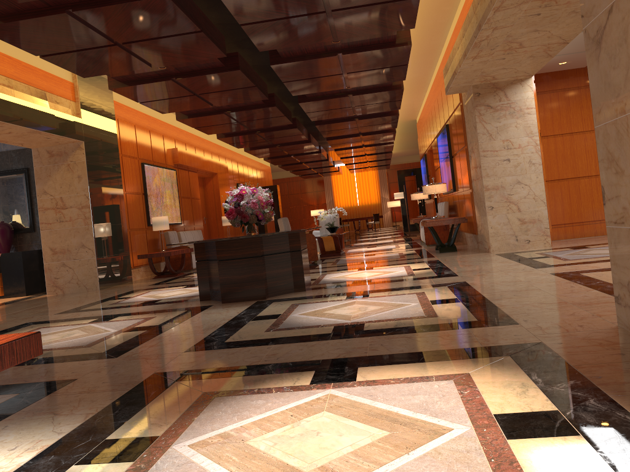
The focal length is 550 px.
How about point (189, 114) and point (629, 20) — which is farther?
point (189, 114)

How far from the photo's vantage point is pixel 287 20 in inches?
261

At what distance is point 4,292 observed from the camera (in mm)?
10456

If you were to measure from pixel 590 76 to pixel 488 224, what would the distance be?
5760 millimetres

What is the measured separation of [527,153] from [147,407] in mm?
7637

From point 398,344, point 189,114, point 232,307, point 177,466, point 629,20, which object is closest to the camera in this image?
point 177,466

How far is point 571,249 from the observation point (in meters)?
7.91

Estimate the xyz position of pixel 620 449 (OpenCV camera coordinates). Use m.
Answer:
(0.96, 0.74, 1.71)

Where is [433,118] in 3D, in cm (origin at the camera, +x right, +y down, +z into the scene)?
(313, -252, 1439)

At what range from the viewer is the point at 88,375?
348 cm

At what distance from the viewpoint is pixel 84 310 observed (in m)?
7.10

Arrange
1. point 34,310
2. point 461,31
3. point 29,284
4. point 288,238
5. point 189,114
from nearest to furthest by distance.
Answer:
point 288,238 → point 461,31 → point 34,310 → point 29,284 → point 189,114

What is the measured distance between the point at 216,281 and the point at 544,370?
453 cm

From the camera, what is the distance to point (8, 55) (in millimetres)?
8291

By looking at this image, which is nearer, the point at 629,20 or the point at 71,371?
the point at 629,20

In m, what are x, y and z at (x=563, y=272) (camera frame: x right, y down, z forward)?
(2.60, 0.61, 5.71)

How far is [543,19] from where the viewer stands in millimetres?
5935

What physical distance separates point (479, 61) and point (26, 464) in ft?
22.9

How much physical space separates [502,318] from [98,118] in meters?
9.11

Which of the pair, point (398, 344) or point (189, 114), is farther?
point (189, 114)

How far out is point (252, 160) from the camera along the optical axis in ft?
78.2

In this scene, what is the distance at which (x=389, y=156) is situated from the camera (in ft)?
77.7

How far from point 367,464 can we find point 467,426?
1.50ft
